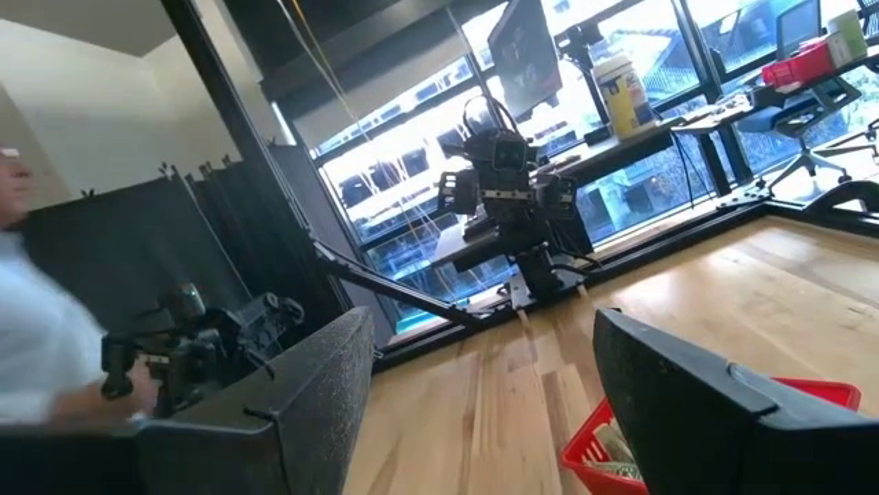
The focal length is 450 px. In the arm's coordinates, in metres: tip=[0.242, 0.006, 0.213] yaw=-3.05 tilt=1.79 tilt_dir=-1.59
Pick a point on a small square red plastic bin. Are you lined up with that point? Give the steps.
Small square red plastic bin: pixel (584, 448)
Where the gripper would land, going straight down: below the image
Gap right in the image: about 0.017 m
Gap up in the image: about 0.202 m
Image right, in the arm's axes = (cos(yaw), sin(yaw)) = (cos(-3.05), sin(-3.05)) = (-0.996, -0.091)
Image up, in the arm's axes = (-sin(yaw), cos(yaw)) = (0.091, -0.996)
Move = gap right * image right + gap up * image up = 0.017 * (-0.996, -0.091) + 0.202 * (0.091, -0.996) = (0.001, -0.203) m
Target = tip + move = (0.242, 0.006) + (0.001, -0.203) = (0.243, -0.197) m
Distance to move = sqrt(0.001^2 + (-0.203)^2) = 0.203 m
Lined up (within 0.02 m)? 0.203 >= 0.02, so no
